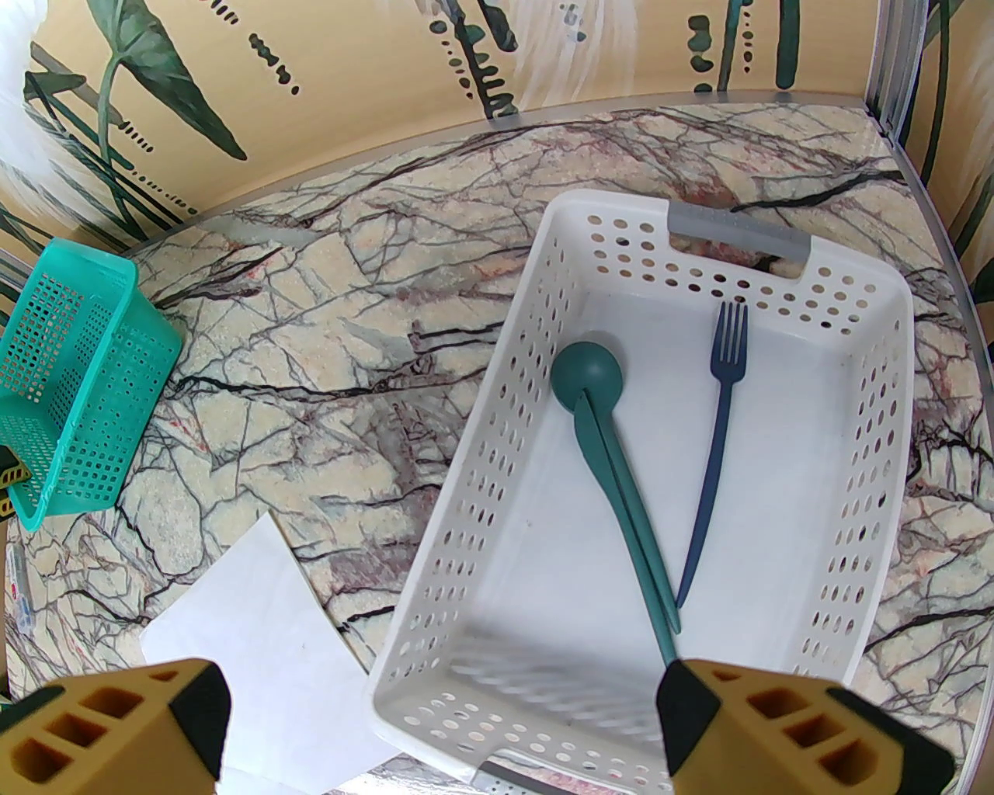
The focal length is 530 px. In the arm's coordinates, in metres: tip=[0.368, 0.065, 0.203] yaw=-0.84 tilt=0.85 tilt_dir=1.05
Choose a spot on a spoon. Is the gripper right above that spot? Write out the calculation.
Spoon: at (588, 382)
Going straight down, the gripper lands at: (577, 595)
Offset right in the image ≈ 0.013 m
Offset up in the image ≈ 0.120 m
Image right, in the arm's axes = (cos(yaw), sin(yaw)) = (cos(-0.84), sin(-0.84)) = (0.667, -0.745)
Image up, in the arm's axes = (-sin(yaw), cos(yaw)) = (0.745, 0.667)
Move = offset right × image right + offset up × image up = 0.013 × (0.667, -0.745) + 0.120 × (0.745, 0.667) = (0.098, 0.070) m
Target = tip + move = (0.368, 0.065) + (0.098, 0.070) = (0.466, 0.135) m
Distance to move = √(0.098² + 0.070²) = 0.120 m
Lined up (within 0.02 m)? 0.120 ≥ 0.02, so no
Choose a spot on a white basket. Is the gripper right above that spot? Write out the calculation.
White basket: at (519, 647)
Going straight down, the gripper lands at: (577, 595)
Offset right in the image ≈ -0.035 m
Offset up in the image ≈ -0.030 m
Image right, in the arm's axes = (cos(yaw), sin(yaw)) = (cos(-0.84), sin(-0.84)) = (0.667, -0.745)
Image up, in the arm's axes = (-sin(yaw), cos(yaw)) = (0.745, 0.667)
Move = offset right × image right + offset up × image up = -0.035 × (0.667, -0.745) + (-0.030) × (0.745, 0.667) = (-0.046, 0.006) m
Target = tip + move = (0.368, 0.065) + (-0.046, 0.006) = (0.322, 0.071) m
Distance to move = √((-0.046)² + 0.006²) = 0.046 m
Lined up (within 0.02 m)? 0.046 ≥ 0.02, so no
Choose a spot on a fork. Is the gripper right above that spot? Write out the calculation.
Fork: at (733, 318)
Going straight down, the gripper lands at: (577, 595)
Offset right in the image ≈ 0.108 m
Offset up in the image ≈ 0.150 m
Image right, in the arm's axes = (cos(yaw), sin(yaw)) = (cos(-0.84), sin(-0.84)) = (0.667, -0.745)
Image up, in the arm's axes = (-sin(yaw), cos(yaw)) = (0.745, 0.667)
Move = offset right × image right + offset up × image up = 0.108 × (0.667, -0.745) + 0.150 × (0.745, 0.667) = (0.184, 0.020) m
Target = tip + move = (0.368, 0.065) + (0.184, 0.020) = (0.552, 0.085) m
Distance to move = √(0.184² + 0.020²) = 0.185 m
Lined up (within 0.02 m)? 0.185 ≥ 0.02, so no
